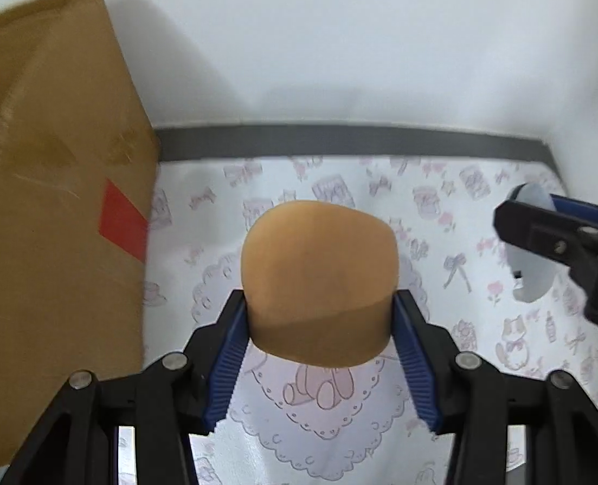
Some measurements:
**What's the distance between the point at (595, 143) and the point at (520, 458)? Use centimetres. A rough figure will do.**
41

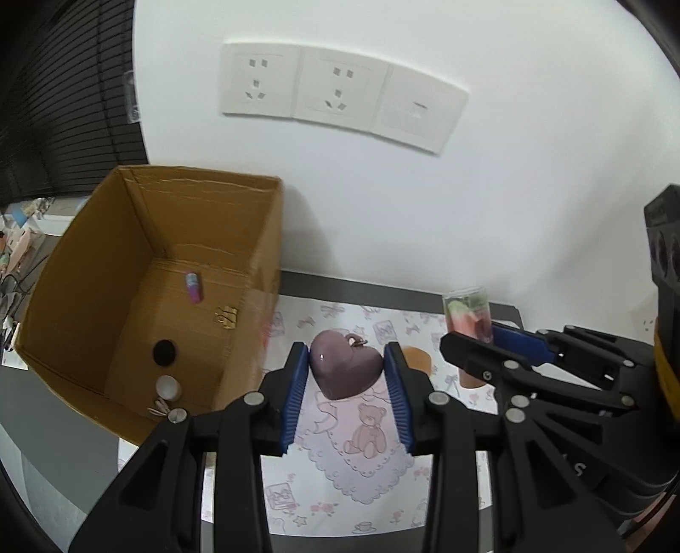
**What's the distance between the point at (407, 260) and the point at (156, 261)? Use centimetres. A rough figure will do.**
45

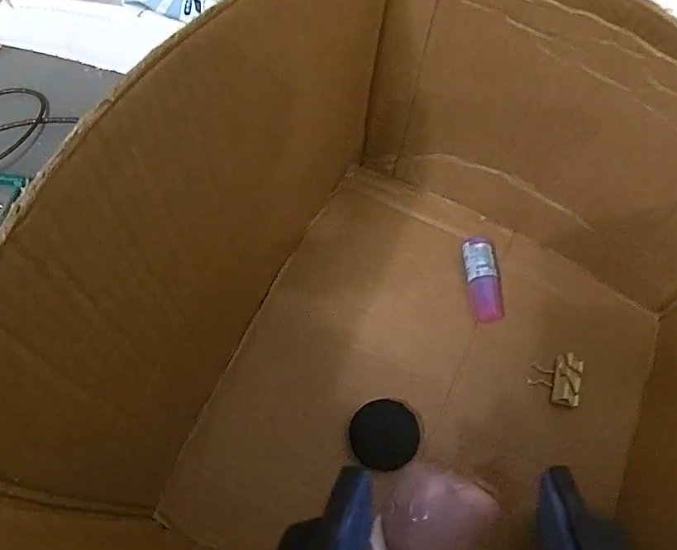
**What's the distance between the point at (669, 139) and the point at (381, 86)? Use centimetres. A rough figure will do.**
17

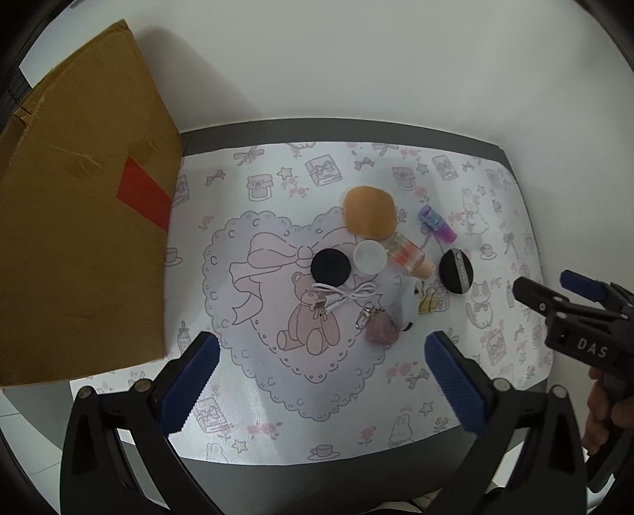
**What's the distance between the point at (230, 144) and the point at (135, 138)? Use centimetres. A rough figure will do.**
14

